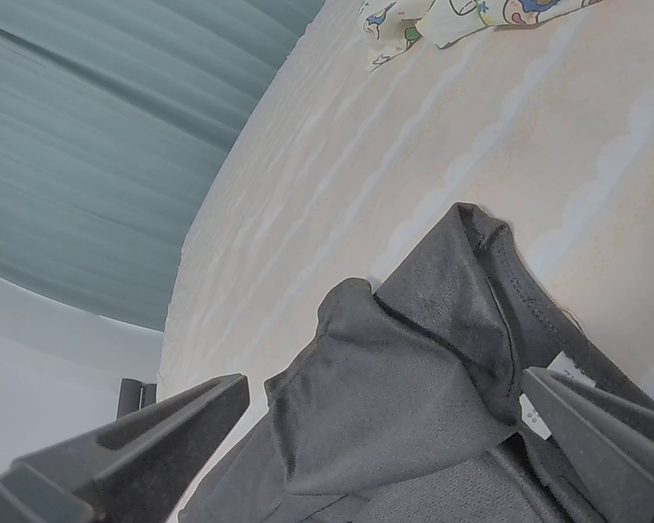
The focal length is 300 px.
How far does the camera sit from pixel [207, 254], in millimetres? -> 792 millimetres
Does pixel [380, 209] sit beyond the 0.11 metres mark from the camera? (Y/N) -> Y
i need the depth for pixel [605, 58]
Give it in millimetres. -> 96 millimetres
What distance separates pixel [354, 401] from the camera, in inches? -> 6.7 inches
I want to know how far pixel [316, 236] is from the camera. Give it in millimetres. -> 301 millimetres
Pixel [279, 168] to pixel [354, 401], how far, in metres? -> 0.404 metres
